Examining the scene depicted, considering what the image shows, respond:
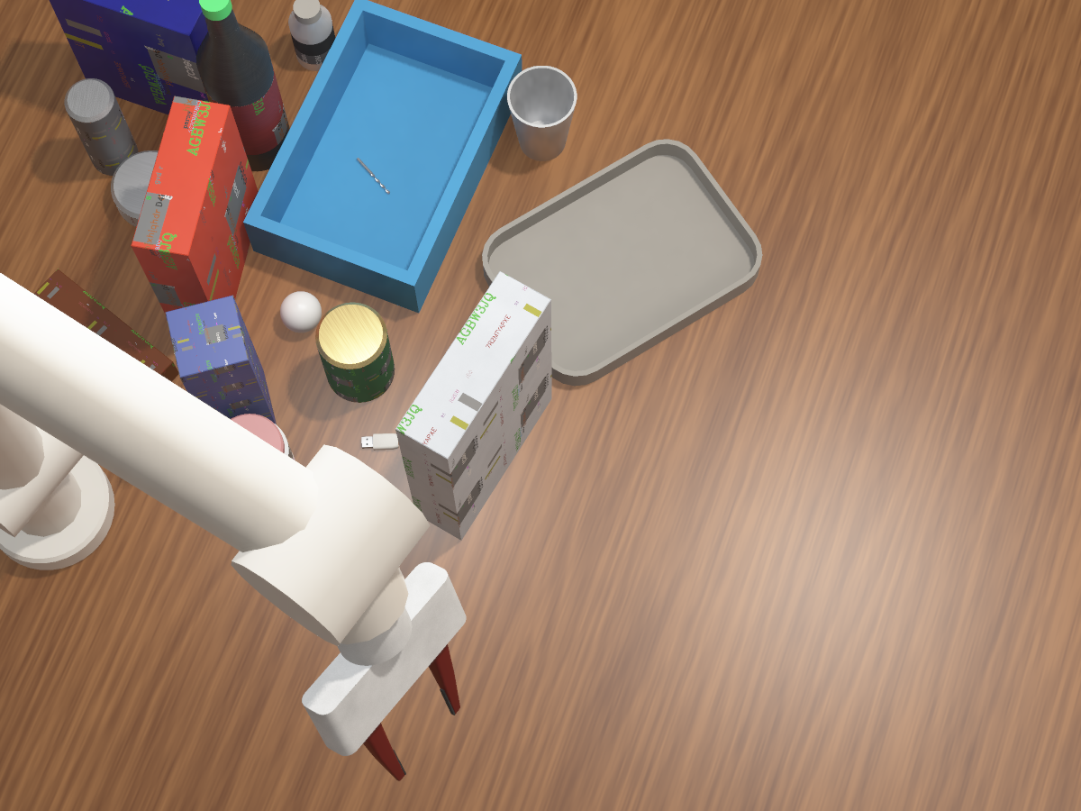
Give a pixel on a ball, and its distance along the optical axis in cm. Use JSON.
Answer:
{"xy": [301, 312], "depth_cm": 204.6}

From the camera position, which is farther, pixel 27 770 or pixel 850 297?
pixel 850 297

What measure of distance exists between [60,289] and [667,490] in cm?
68.9

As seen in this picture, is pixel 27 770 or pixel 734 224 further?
pixel 734 224

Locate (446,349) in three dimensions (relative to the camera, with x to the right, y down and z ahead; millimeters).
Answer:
(-102, -61, 2076)

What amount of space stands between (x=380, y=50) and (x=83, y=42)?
336 millimetres

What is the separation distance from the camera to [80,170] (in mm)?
2152

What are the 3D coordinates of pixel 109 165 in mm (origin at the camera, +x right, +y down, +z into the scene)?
(-479, -267, 2121)

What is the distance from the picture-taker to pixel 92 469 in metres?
1.996

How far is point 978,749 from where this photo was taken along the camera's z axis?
192.6 cm

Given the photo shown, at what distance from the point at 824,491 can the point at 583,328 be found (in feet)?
1.032

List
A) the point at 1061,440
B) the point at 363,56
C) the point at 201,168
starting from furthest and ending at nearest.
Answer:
the point at 363,56 → the point at 1061,440 → the point at 201,168

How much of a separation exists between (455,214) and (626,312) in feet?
0.707

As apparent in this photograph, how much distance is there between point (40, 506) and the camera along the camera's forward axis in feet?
6.115

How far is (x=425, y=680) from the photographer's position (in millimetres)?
1954

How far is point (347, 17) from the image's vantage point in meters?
2.131

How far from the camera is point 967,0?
2.218 meters

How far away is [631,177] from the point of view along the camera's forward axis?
214.1 centimetres
